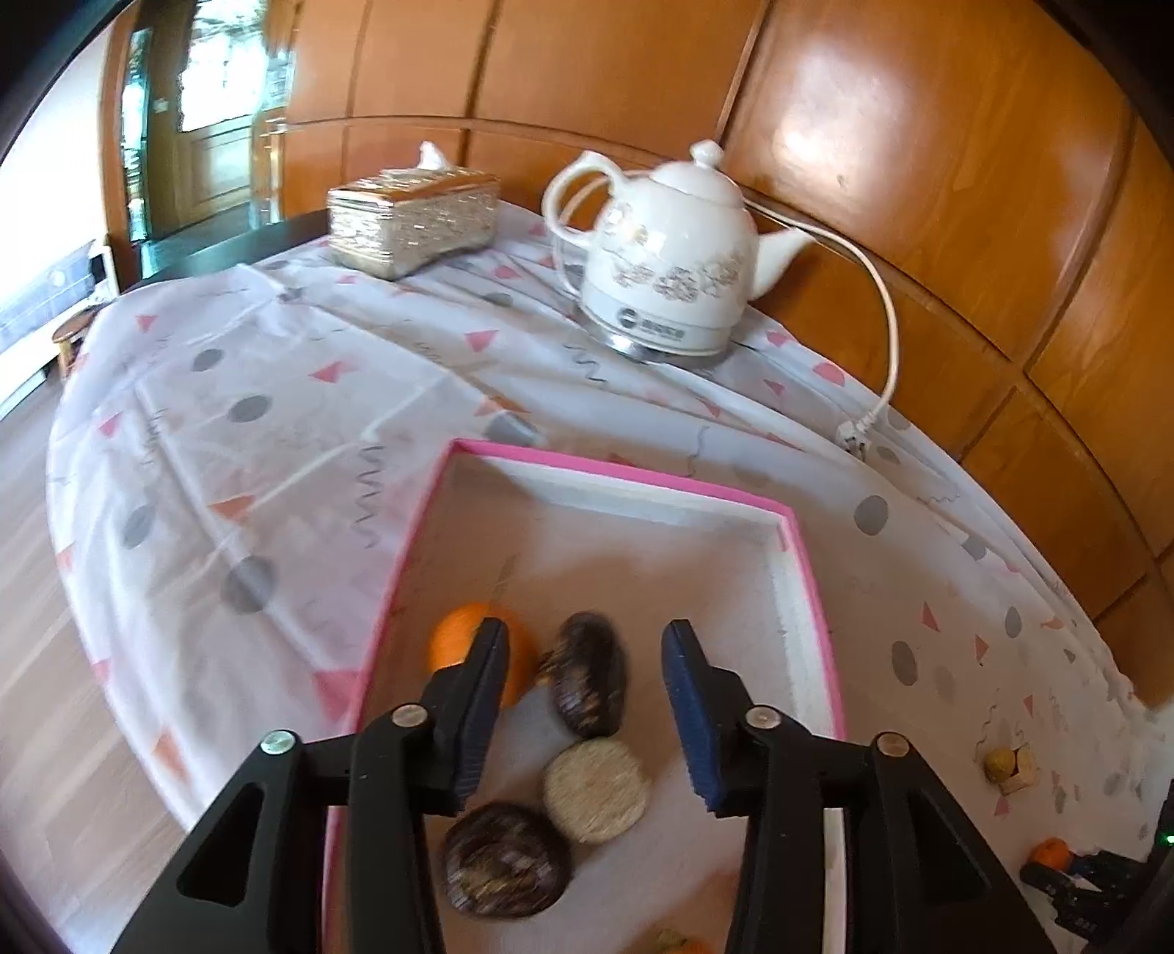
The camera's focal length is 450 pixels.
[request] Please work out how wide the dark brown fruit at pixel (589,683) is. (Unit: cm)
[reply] 3.0 centimeters
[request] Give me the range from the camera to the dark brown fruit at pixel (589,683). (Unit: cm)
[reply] 13.8 centimeters
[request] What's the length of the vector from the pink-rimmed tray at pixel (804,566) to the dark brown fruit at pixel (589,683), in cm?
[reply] 13.7 centimeters
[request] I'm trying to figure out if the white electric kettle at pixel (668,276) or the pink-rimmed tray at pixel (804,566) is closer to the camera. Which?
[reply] the pink-rimmed tray
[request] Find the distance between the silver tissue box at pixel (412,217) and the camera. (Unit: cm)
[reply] 35.7 centimeters
